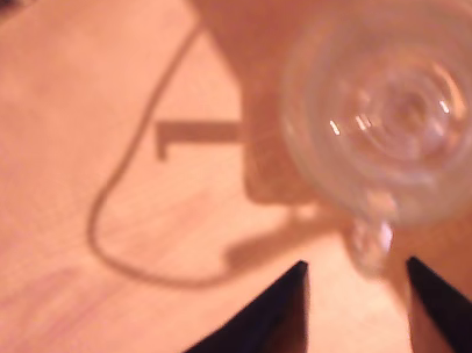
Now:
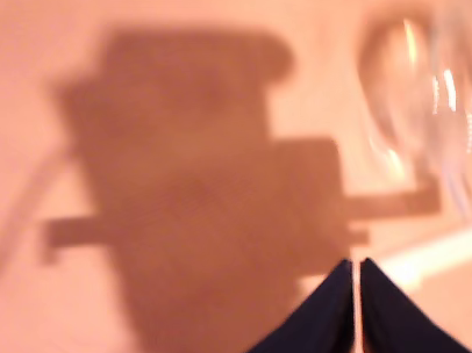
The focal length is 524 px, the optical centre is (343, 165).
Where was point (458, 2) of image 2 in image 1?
out of view
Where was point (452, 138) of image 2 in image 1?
out of view
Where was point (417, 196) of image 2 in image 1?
out of view
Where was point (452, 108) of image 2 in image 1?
out of view
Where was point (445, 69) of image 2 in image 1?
out of view
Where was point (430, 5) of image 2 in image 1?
out of view
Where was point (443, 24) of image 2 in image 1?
out of view
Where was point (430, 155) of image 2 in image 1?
out of view
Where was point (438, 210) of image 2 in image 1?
out of view
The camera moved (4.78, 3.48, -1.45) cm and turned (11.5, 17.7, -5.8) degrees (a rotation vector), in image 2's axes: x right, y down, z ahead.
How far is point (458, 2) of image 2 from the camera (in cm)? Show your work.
In image 1: out of view, so can't triangulate
Estimated depth ≈ 30.1 cm
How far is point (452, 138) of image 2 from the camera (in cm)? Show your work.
In image 1: out of view, so can't triangulate
Estimated depth ≈ 28.7 cm
